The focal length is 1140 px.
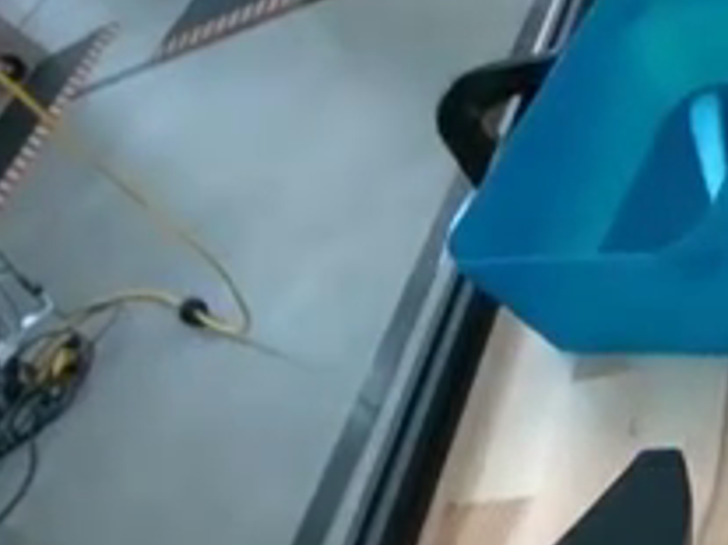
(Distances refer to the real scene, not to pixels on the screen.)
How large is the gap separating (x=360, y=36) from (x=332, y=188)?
2.290ft

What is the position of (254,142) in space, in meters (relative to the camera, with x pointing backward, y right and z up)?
(-3.228, -0.272, 0.349)

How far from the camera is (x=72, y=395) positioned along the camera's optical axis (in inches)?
112.03

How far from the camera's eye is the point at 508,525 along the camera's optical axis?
432 mm

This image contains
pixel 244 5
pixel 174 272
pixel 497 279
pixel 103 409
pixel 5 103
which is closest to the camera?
pixel 497 279

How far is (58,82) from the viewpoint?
15.414 feet

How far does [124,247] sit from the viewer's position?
325.1cm

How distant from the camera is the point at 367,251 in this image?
8.092 ft

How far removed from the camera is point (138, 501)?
235.6 centimetres

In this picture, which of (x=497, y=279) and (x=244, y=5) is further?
(x=244, y=5)

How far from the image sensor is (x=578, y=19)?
65.6cm

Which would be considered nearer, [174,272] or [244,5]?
[174,272]

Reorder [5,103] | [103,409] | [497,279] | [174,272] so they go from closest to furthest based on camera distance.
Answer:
[497,279] < [103,409] < [174,272] < [5,103]

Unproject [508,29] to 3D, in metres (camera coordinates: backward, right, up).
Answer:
(-2.775, 0.354, 0.588)

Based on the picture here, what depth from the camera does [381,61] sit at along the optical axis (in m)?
3.103

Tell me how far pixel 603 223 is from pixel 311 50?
2983 millimetres

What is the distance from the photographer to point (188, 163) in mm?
3397

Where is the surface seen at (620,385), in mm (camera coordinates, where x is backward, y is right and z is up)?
(-445, 102, -45)

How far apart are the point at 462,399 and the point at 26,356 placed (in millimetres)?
2676

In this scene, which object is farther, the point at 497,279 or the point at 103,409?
the point at 103,409

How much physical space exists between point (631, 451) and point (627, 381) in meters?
0.036

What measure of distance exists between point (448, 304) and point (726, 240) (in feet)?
0.563

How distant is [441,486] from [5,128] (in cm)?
440.6
